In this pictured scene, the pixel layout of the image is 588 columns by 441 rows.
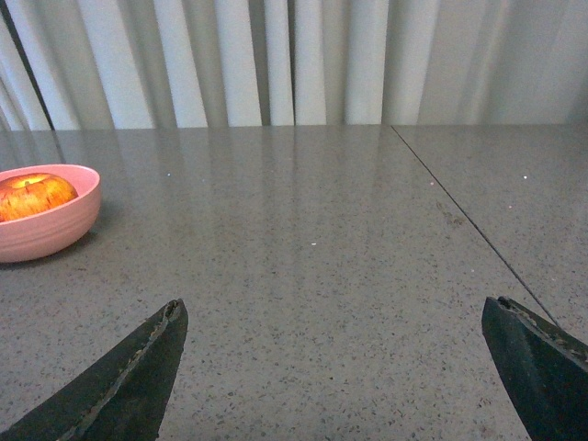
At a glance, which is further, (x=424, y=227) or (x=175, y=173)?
(x=175, y=173)

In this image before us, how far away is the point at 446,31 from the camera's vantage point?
0.653 metres

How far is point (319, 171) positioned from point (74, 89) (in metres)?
0.516

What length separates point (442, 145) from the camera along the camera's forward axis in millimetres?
604

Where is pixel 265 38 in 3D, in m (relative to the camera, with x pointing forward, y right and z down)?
(0.638, -0.050, -0.328)

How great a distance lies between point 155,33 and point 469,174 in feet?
1.889

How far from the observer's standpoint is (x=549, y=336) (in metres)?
0.079

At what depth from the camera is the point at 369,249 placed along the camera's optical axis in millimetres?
338

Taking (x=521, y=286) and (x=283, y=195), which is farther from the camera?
(x=283, y=195)

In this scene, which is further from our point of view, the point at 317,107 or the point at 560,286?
the point at 317,107

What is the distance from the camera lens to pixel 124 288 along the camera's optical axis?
0.293m

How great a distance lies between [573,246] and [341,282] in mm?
231

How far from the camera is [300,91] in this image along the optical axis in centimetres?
68.0

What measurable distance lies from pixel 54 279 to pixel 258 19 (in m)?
0.537

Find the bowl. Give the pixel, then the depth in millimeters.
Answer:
(46, 231), 293 millimeters

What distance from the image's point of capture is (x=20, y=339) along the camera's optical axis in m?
0.246

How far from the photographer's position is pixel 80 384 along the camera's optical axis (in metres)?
0.067

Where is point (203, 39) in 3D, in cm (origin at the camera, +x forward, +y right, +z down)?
(65.2, -16.3, -33.4)
